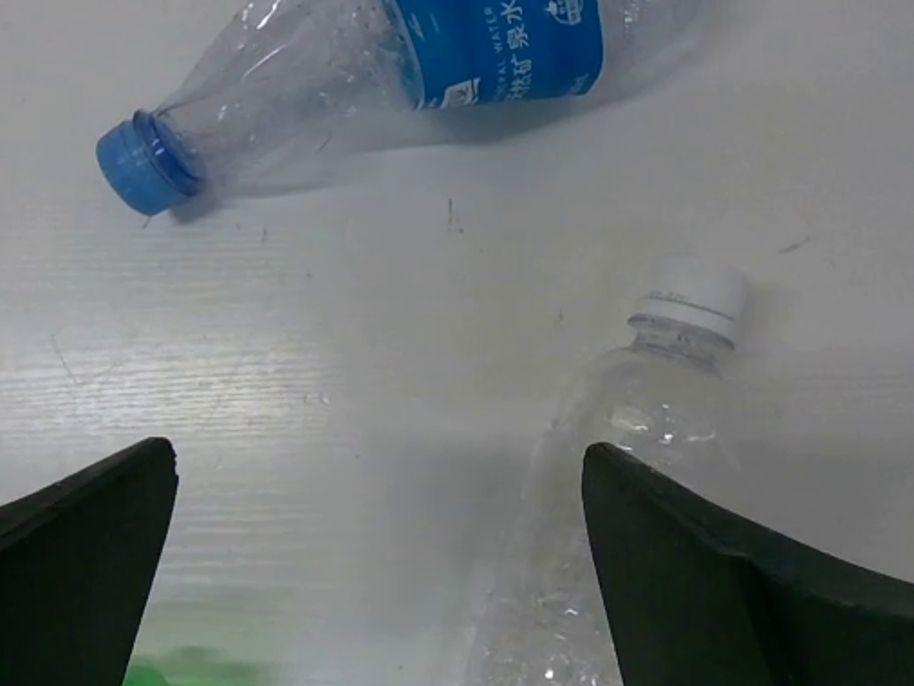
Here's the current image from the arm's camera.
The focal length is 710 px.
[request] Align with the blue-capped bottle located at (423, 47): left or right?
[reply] right
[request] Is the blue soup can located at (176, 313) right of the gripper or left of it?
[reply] not in view
